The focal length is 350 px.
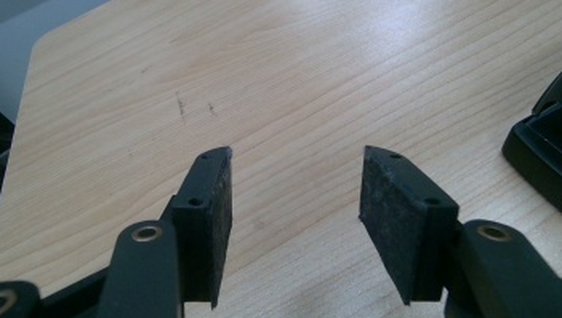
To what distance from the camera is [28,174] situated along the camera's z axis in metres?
0.252

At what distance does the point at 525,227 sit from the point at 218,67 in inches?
8.53

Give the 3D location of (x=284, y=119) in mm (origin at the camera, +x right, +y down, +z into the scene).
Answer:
(2, -25, 216)

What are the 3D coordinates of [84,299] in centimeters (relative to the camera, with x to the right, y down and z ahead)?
(-3.7, 2.6, 6.3)

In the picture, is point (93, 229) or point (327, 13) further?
point (327, 13)

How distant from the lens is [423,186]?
8.2cm

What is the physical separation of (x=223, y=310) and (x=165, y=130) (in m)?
0.135

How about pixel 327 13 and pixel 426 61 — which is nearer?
pixel 426 61

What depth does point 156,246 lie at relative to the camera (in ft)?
0.210

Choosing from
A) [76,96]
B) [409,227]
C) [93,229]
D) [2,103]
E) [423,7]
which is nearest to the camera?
[409,227]

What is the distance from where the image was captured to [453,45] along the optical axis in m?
0.216

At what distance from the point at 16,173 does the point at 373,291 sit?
27.1 centimetres

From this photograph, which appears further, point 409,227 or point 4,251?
point 4,251

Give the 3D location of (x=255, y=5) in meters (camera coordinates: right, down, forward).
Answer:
(-0.024, -0.141, 0.315)

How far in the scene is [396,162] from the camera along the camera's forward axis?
0.308 feet

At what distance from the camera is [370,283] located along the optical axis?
14.5cm

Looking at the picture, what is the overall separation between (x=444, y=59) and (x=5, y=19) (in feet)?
4.687

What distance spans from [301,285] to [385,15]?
199mm

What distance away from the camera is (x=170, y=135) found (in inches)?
9.26

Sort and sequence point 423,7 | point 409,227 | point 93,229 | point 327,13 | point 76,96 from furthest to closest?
1. point 76,96
2. point 327,13
3. point 423,7
4. point 93,229
5. point 409,227

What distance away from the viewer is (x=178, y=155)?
0.725ft

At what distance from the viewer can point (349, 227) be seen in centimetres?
16.1

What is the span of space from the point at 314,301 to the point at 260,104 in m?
0.130
